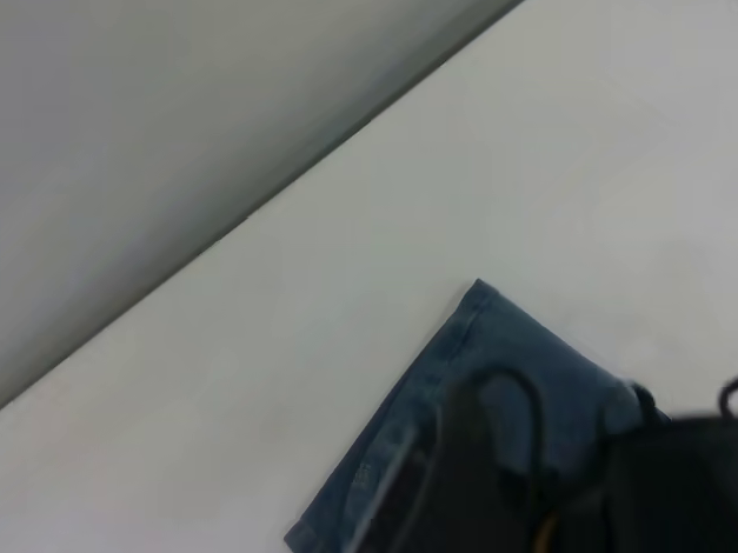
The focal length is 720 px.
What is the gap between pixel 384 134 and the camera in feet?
1.792

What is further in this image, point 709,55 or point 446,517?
point 709,55

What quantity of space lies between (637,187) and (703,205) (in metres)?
0.044

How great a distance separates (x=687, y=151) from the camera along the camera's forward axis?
1.678 feet

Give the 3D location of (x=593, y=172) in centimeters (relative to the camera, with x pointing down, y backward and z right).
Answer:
(-7.4, -51.1, 15.9)

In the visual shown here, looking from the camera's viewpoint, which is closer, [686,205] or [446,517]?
[446,517]

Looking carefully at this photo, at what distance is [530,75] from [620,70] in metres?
0.067

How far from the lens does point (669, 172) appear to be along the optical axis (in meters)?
0.506

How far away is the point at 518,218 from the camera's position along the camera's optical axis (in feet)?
1.652

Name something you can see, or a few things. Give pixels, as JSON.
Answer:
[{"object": "grey wall", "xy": [171, 132]}, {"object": "pants", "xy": [489, 345]}]

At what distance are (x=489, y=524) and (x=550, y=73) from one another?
51.4 cm

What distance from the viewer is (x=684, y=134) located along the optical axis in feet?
1.697

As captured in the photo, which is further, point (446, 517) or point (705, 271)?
point (705, 271)

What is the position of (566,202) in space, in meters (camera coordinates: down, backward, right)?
(-0.051, -0.504, 0.138)

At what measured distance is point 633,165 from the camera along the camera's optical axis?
20.09 inches

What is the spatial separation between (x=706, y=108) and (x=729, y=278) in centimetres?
13.4

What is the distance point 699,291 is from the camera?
46.9 centimetres

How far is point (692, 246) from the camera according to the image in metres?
0.482
